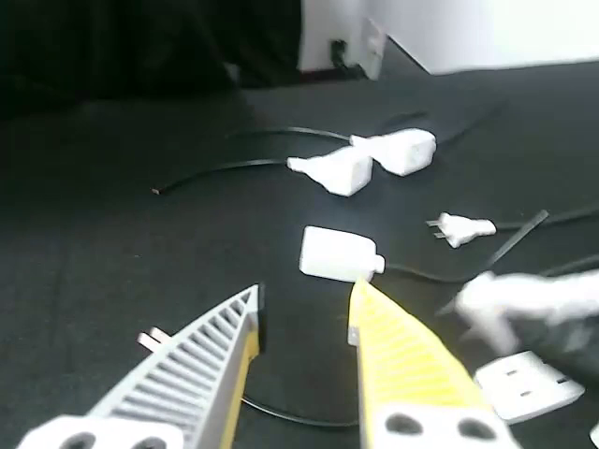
What distance is the loose two-prong plug at (151,340) from the camera at? Answer in a sentence. -> The distance between the camera and the loose two-prong plug at (151,340) comes out to 10.5 inches.
Which is nearer to the camera, would you say: the spot at (280,268) or the spot at (588,177)? Answer in a sentence. -> Checking the spot at (280,268) against the spot at (588,177), the one with less depth is the spot at (280,268).
How far is the spot at (193,190) from where the picture was taken? Answer in a sentence. -> From where the picture was taken, the spot at (193,190) is about 14.1 inches away.
What depth does the camera see the spot at (489,38) at? Answer in a sentence. -> The spot at (489,38) lies at roughly 36.2 inches from the camera.
Distance of the loose two-prong plug at (151,340) relative to the spot at (489,38)? Answer in a sentence. -> The 3D distance between the spot at (489,38) and the loose two-prong plug at (151,340) comes to 37.6 inches.
